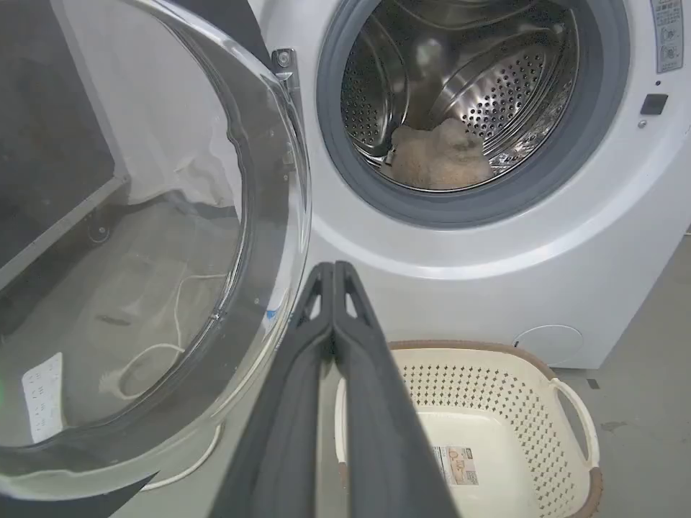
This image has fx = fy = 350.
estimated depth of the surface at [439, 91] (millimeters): 741
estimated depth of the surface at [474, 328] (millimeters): 600
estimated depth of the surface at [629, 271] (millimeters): 496
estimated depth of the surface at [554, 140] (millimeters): 450
